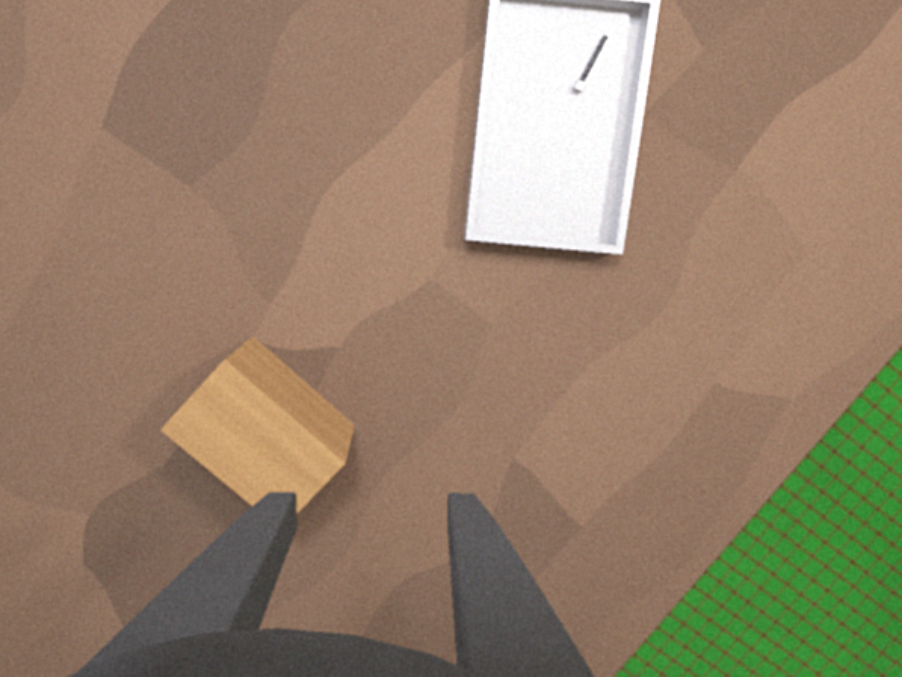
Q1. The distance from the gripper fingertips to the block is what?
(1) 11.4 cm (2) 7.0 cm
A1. 1

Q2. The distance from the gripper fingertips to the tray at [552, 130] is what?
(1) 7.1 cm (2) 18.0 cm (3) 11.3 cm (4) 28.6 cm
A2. 2

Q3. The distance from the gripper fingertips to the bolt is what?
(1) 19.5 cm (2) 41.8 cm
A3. 1

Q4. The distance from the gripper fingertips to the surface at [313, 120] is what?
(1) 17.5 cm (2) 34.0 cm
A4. 1

